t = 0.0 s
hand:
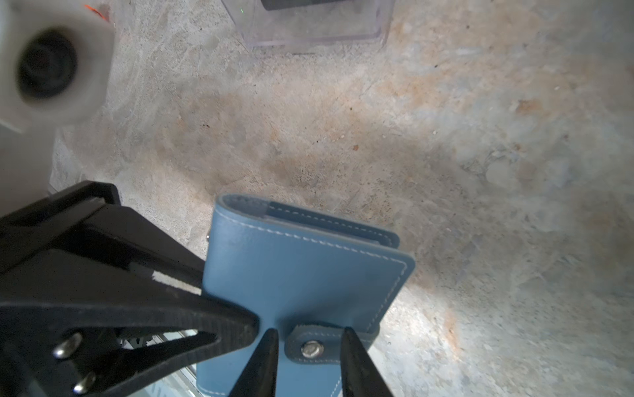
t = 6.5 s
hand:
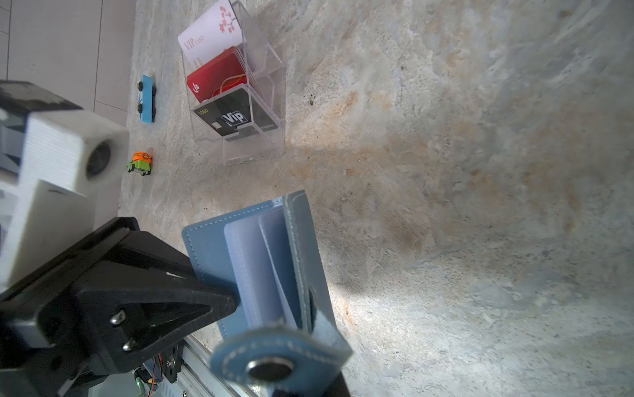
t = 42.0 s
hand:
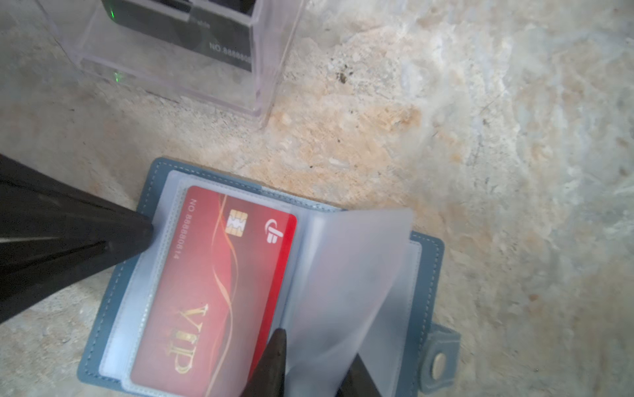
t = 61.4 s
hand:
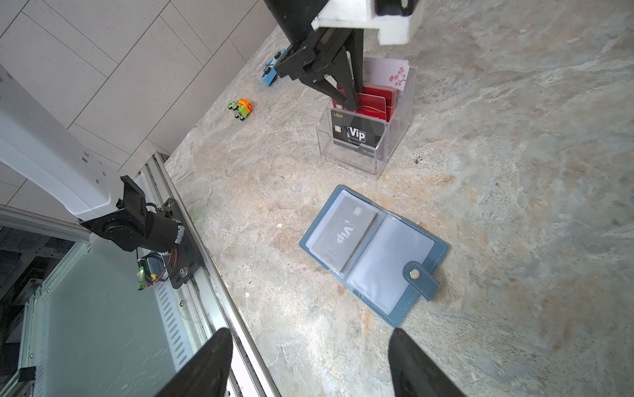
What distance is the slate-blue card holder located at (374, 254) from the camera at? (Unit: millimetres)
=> 270
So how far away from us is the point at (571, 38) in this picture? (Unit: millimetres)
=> 267
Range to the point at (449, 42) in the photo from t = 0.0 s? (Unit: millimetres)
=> 125
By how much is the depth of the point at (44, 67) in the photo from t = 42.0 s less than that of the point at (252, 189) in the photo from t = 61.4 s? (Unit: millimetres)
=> 296
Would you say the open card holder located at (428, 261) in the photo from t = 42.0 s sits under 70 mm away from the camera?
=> No
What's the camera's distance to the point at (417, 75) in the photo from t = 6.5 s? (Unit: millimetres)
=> 177
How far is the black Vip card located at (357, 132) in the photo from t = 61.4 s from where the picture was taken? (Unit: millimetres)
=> 313
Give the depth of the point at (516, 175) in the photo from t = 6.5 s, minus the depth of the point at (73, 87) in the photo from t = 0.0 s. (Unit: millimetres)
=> 74
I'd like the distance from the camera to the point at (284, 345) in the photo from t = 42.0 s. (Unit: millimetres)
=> 81
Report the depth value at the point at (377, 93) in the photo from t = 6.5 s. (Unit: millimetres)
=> 194
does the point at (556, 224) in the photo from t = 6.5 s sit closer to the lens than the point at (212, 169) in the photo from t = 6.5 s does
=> Yes
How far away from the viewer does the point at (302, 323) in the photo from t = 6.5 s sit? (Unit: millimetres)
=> 97
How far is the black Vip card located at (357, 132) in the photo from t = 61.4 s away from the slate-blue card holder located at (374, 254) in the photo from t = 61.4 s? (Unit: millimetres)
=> 158
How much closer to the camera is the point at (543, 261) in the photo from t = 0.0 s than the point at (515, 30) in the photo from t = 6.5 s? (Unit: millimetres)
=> 30
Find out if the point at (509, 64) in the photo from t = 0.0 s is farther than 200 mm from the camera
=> No
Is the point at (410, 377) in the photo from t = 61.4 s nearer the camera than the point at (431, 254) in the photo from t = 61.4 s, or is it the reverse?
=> point at (410, 377) in the photo from t = 61.4 s
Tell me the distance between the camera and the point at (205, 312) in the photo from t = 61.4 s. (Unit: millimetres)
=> 369
